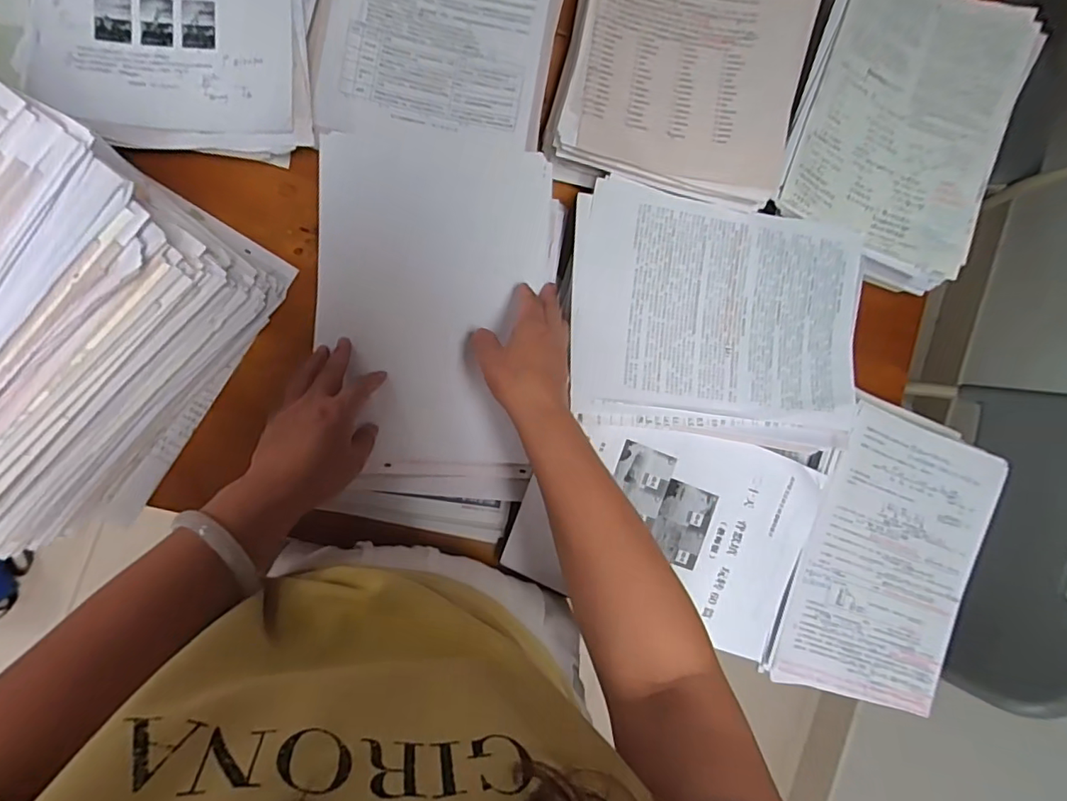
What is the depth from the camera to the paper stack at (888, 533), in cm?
59.4
